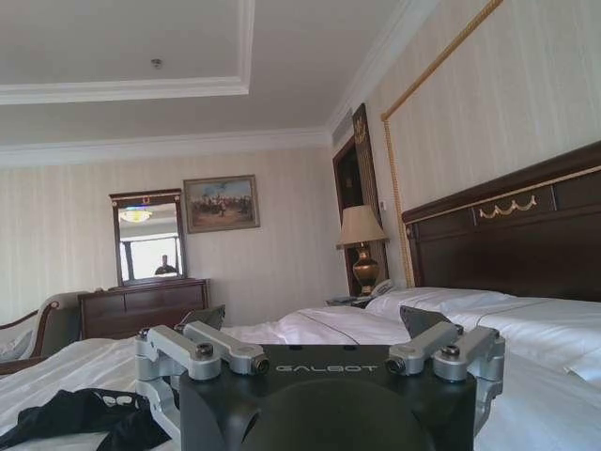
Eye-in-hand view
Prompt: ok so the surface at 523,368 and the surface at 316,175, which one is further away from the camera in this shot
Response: The surface at 316,175.

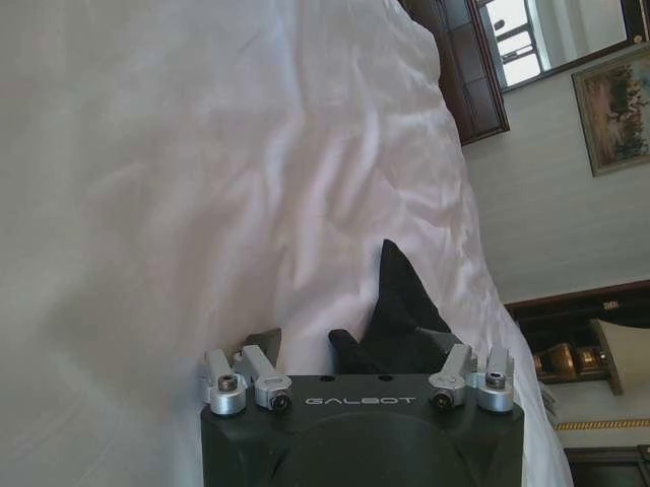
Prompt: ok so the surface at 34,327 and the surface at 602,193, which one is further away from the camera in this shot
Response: The surface at 602,193.

